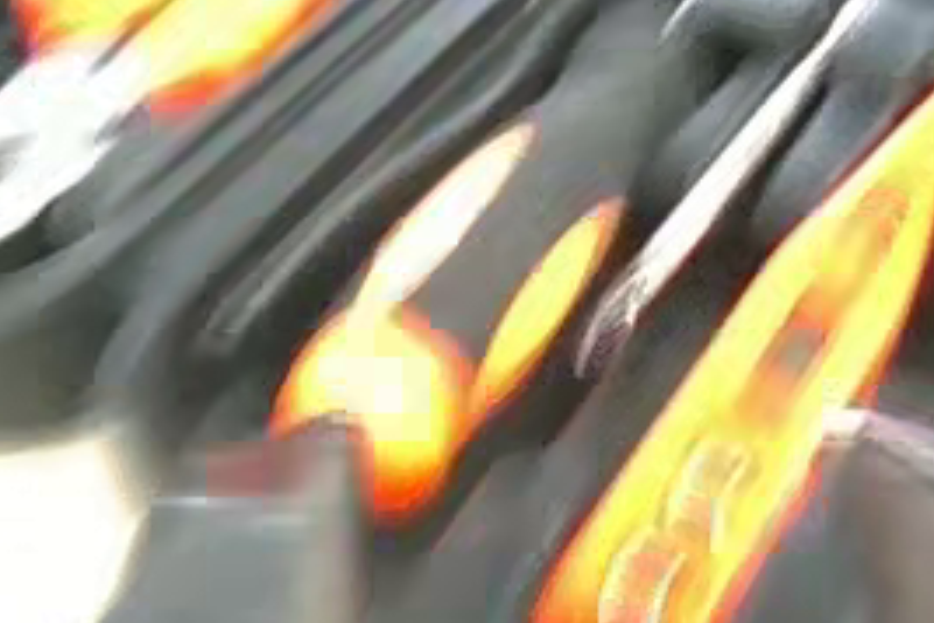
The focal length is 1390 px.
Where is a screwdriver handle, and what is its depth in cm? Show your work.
Position in the image: (473, 281)
Edge pixels: (432, 190), (574, 303)
Size in the image = √((574 - 432)² + (303 - 190)²) = 181 px
Real size ≈ 2.3 cm
Depth = focal length · real size / size in the image = 1390 · 2.3 / 181 = 17.7 cm
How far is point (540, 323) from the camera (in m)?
0.165
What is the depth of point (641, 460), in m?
0.150
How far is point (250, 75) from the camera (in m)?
0.188
